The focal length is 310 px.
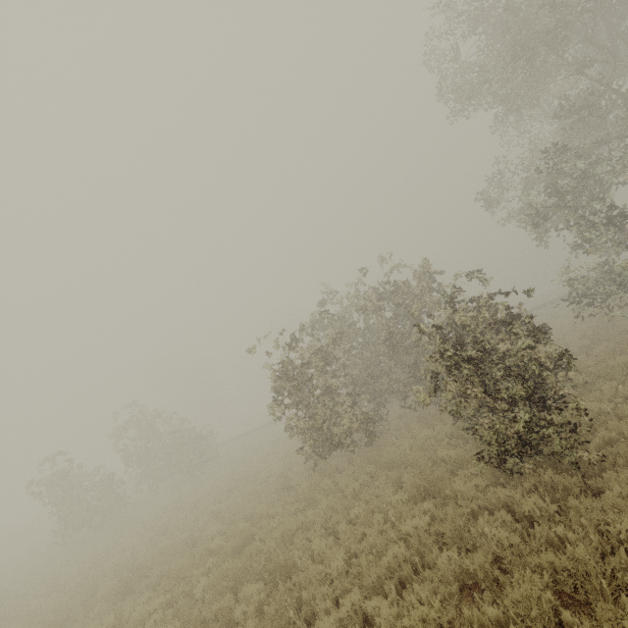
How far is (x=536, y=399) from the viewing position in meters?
6.54

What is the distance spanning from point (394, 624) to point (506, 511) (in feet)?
10.8

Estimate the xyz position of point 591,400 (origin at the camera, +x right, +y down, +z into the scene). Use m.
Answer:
(7.46, 2.34, 8.45)

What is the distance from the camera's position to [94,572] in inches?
490

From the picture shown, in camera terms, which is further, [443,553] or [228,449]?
[228,449]

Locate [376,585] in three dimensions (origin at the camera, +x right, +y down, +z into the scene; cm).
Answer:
(113, 491, 568)

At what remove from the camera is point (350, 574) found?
6.54m

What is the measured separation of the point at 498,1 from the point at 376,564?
19224 millimetres

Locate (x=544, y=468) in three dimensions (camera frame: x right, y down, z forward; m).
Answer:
(4.76, 3.20, 6.50)

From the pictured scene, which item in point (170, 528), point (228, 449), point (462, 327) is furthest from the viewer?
point (228, 449)

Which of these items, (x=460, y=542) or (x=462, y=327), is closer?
(x=460, y=542)

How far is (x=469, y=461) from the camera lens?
8.48 metres

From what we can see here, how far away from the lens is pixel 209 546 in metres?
10.1

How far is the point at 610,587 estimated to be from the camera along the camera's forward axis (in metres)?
4.01

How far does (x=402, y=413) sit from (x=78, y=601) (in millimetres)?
14627

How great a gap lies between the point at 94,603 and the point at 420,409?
13.8 metres

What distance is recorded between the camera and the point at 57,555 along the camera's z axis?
1831 cm

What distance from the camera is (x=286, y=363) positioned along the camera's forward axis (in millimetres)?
10984

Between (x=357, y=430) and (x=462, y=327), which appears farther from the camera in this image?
(x=357, y=430)

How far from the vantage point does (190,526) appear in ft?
43.0

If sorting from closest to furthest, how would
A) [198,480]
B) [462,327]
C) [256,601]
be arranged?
[256,601] < [462,327] < [198,480]

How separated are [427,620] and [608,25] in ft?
65.9
